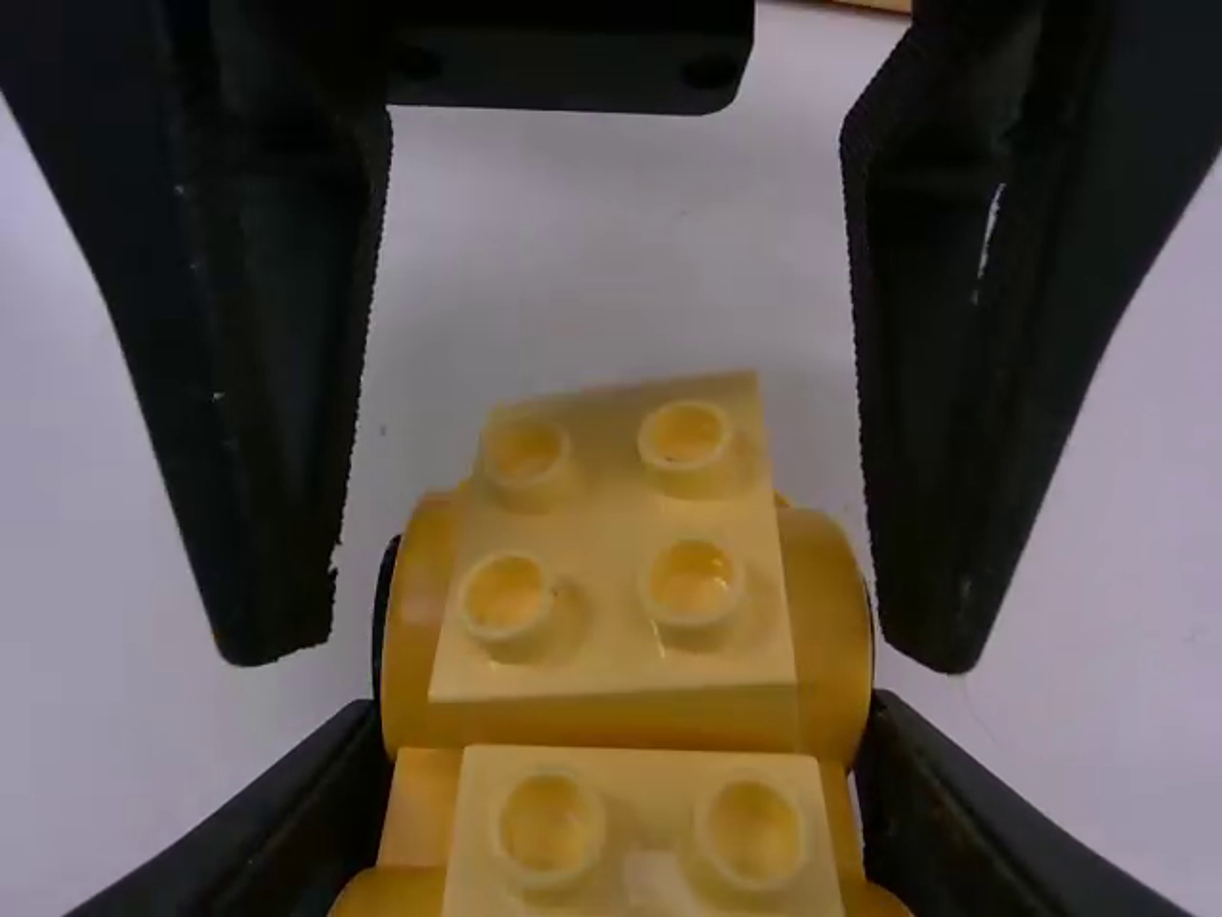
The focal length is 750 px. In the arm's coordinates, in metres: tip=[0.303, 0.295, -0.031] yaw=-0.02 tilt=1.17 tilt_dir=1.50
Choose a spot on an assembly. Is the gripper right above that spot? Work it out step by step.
Assembly: at (621, 572)
Where the gripper would land: (618, 741)
Offset right in the image ≈ -0.003 m
Offset up in the image ≈ 0.004 m
Image right, in the arm's axes = (cos(yaw), sin(yaw)) = (cos(-0.02), sin(-0.02)) = (1.000, -0.020)
Image up, in the arm's axes = (-sin(yaw), cos(yaw)) = (0.020, 1.000)
Move = offset right · image right + offset up · image up = -0.003 · (1.000, -0.020) + 0.004 · (0.020, 1.000) = (-0.003, 0.004) m
New position = tip + move = (0.303, 0.295) + (-0.003, 0.004) = (0.300, 0.299) m
Length of the move = √((-0.003)² + 0.004²) = 0.005 m
Lined up (within 0.02 m)? 0.005 < 0.02, so yes
